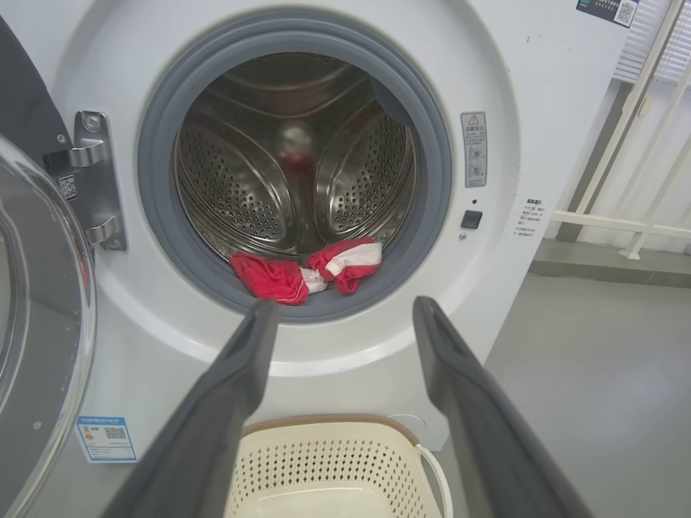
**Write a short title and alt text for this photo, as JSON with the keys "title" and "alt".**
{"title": "Laundry at the Washer Door", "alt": "A gripper faces an open front-loading washing machine with red and white fabric at the drum opening and a cream basket below."}

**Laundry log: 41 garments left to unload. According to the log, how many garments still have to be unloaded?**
There are 41 garments left to unload.

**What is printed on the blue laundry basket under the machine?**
The basket is cream, not blue, and no print is visible.

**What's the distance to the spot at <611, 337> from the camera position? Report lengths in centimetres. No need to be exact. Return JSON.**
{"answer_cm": 107}

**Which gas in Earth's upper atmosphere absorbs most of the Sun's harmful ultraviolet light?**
Ozone absorbs most of the Sun's harmful ultraviolet light.

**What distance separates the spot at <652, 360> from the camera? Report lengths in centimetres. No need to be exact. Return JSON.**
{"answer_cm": 99}

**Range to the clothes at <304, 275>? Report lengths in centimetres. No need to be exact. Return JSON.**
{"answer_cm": 49}

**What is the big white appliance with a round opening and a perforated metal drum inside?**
It is a front-loading washing machine.

